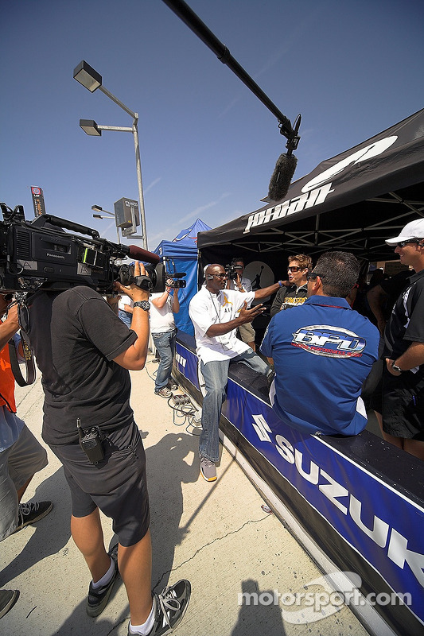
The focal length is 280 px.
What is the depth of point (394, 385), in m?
1.485
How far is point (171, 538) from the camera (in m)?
1.445
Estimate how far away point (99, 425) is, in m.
0.975
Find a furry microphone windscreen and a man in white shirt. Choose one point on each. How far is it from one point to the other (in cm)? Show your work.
Furry microphone windscreen: pixel (282, 176), depth ≈ 179.4 cm
Man in white shirt: pixel (220, 350), depth ≈ 188.0 cm
Difference in the image plane ≈ 116.9 cm
Depth difference = 188.0 − 179.4 = 8.6 cm
Distance = √(difference in the image plane² + depth difference²) = √(116.9² + 8.6²) = 117.2 cm
